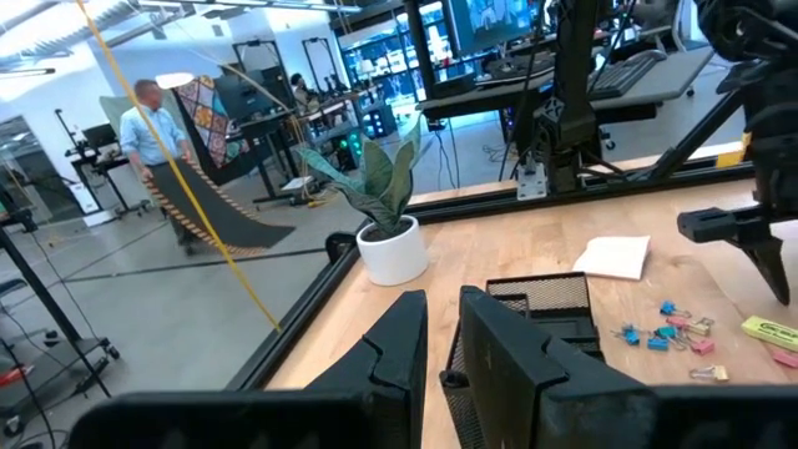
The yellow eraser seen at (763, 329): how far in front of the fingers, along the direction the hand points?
20.0 centimeters more.
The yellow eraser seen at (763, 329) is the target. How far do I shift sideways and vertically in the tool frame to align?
Move 30.1 centimeters to the right and 14.4 centimeters down.
